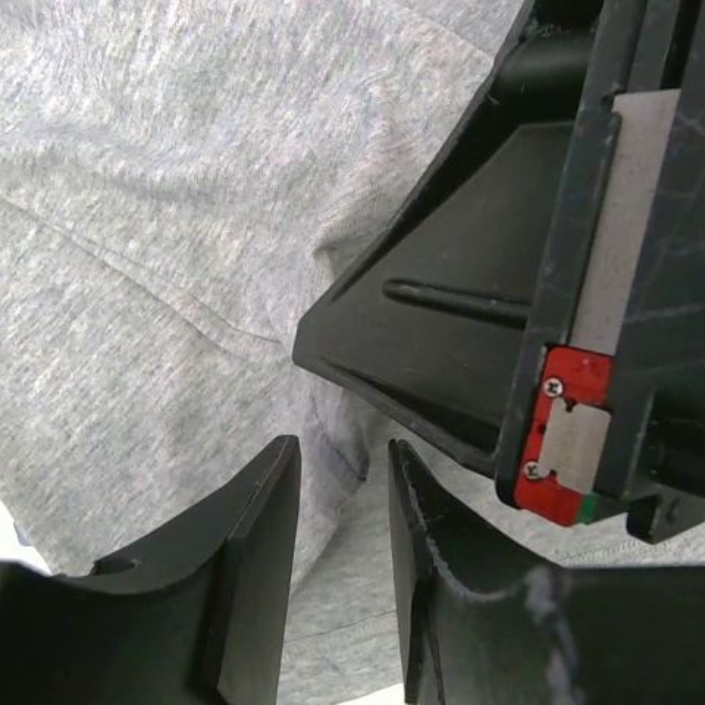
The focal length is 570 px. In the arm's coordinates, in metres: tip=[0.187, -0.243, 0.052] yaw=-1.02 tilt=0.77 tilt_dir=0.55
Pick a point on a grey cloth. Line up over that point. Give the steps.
Grey cloth: pixel (137, 182)
Going straight down, the gripper lands at: (346, 426)
Error right in the picture ≈ -0.066 m
Error up in the picture ≈ 0.077 m
Picture right, in the arm's axes = (cos(yaw), sin(yaw)) = (cos(-1.02), sin(-1.02)) = (0.523, -0.852)
Picture up, in the arm's axes = (-sin(yaw), cos(yaw)) = (0.852, 0.523)
Move = error right × picture right + error up × picture up = -0.066 × (0.523, -0.852) + 0.077 × (0.852, 0.523) = (0.031, 0.097) m
Goal = tip + move = (0.187, -0.243) + (0.031, 0.097) = (0.218, -0.146) m
Length of the move = √(0.031² + 0.097²) = 0.102 m
Lined up already (within 0.02 m)? 0.102 ≥ 0.02, so no
